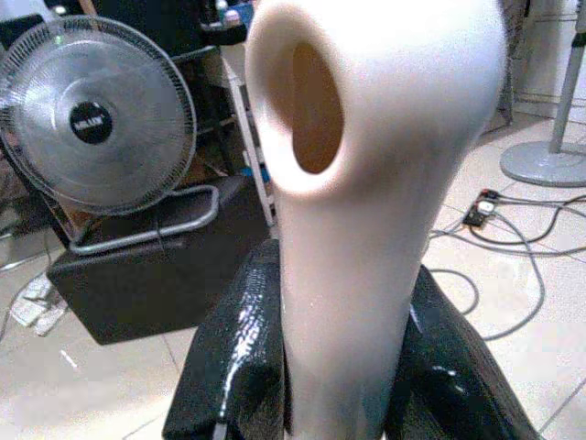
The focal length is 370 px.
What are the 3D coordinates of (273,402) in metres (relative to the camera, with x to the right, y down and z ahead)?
(-0.004, 0.028, 0.057)

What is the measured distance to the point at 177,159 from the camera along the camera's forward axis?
2.889ft

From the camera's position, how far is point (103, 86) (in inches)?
31.56

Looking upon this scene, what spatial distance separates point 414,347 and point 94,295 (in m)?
1.038

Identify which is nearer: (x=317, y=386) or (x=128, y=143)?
(x=317, y=386)

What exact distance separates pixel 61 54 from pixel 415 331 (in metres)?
0.962

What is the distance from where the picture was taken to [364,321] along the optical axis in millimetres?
54

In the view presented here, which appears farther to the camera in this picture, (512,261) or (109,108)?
(512,261)

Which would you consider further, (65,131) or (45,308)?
(45,308)

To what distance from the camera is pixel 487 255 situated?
42.21 inches

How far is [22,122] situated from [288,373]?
0.972 meters

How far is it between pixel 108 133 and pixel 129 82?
0.397ft

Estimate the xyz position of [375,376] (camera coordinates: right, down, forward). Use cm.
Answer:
(1.3, 2.5, 5.9)

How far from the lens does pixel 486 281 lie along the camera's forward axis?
99.4cm

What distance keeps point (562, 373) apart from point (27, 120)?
1.252 m

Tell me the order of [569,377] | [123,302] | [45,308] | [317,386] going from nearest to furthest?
[317,386]
[569,377]
[123,302]
[45,308]

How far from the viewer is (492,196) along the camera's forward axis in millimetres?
1252

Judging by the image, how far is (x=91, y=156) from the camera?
0.830m

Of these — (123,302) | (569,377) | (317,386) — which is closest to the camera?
(317,386)

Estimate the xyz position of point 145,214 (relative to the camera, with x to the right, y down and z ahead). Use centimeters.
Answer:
(-40.0, -1.5, 98.6)

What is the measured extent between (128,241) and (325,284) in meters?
0.946

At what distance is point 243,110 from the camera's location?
3.778ft

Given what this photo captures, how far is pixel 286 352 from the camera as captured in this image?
0.062 metres
